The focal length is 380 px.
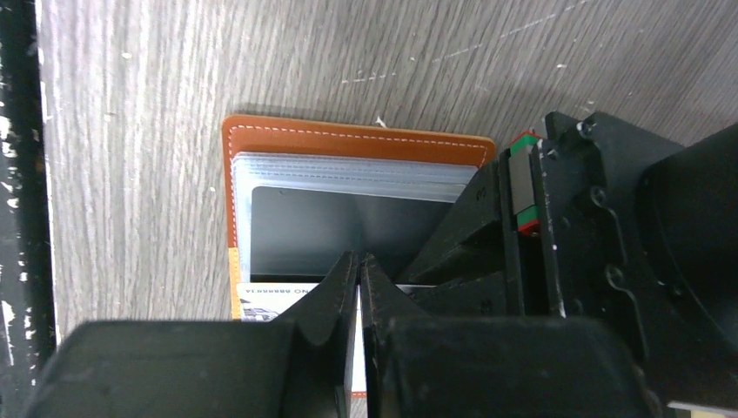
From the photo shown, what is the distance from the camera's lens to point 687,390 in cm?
7.8

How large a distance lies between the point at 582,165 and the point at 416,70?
0.066 metres

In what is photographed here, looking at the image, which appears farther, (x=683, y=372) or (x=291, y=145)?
(x=291, y=145)

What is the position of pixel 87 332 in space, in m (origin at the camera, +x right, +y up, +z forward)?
(-0.025, -0.011, 0.034)

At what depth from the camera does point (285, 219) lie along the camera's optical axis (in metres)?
0.143

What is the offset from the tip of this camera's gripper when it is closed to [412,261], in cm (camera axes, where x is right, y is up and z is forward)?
(2.4, -0.3, 1.4)

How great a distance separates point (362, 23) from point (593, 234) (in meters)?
0.096

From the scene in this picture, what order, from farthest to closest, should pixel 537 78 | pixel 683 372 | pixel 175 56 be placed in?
pixel 537 78 → pixel 175 56 → pixel 683 372

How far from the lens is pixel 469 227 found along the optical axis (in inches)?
4.94

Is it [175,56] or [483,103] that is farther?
[483,103]

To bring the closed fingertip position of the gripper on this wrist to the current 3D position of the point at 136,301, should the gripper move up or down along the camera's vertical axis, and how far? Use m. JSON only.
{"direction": "down", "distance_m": 0.022}

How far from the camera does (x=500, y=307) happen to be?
0.102 meters

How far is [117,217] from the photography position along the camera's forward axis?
149 millimetres

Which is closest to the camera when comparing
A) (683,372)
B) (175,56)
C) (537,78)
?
(683,372)

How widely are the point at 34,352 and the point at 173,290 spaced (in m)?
0.077

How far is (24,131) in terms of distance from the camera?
130mm

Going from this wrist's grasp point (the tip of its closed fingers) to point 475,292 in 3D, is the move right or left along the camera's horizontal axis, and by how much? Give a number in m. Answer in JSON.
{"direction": "right", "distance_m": 0.036}

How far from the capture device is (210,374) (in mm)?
31

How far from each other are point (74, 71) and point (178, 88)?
0.032 m

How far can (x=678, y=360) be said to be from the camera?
8.0 cm

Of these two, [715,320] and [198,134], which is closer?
[715,320]

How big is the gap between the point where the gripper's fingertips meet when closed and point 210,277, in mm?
70

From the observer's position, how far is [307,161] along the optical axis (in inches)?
5.41

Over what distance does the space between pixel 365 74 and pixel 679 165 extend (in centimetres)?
9.6

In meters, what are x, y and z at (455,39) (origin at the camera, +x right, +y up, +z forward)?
(0.032, 0.062, 0.133)

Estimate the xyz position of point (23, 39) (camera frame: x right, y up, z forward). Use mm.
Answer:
(-107, 54, 117)

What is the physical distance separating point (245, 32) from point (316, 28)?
0.076 ft
